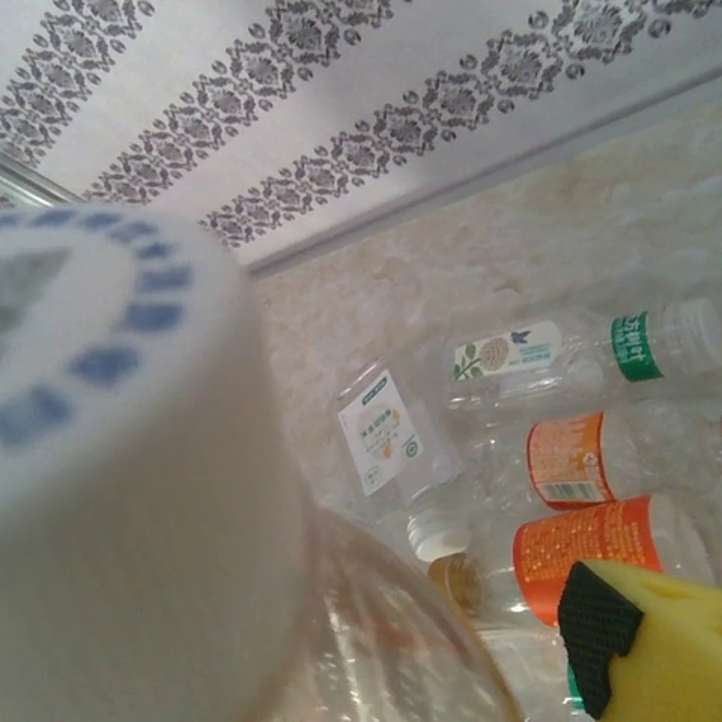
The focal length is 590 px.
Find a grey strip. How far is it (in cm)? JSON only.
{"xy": [304, 36], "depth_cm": 49.5}
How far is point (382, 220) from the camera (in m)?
0.65
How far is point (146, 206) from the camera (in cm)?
79.3
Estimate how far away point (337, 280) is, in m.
0.68
